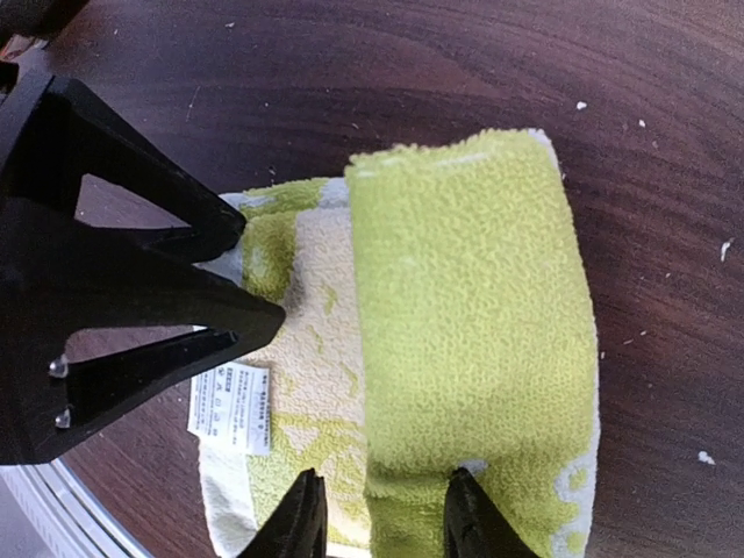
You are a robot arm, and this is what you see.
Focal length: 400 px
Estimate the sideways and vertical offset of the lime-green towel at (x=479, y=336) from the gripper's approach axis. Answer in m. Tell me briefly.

It's 0.020 meters right and 0.042 meters up.

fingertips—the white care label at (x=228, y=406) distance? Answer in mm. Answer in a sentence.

The distance separating the white care label at (x=228, y=406) from the fingertips is 61 millimeters.

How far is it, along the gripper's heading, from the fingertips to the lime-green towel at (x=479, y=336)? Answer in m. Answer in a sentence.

The lime-green towel at (x=479, y=336) lies ahead of the gripper tips, along the gripper axis, by 0.008 meters.

